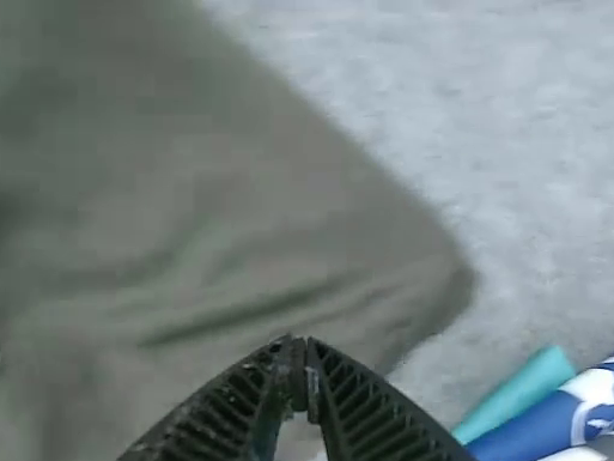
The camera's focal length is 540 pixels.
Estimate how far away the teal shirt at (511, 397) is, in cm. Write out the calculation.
Actual size ≈ 1.5 cm
Opposite edges: (502, 383), (521, 410)
Size in pixels = sqrt((521 - 502)^2 + (410 - 383)^2) = 33 px
Distance = focal length * actual size / size in pixels = 540 * 1.5 / 33 = 24.5 cm
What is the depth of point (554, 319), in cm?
26.8
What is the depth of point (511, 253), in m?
0.257
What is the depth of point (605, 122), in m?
0.254
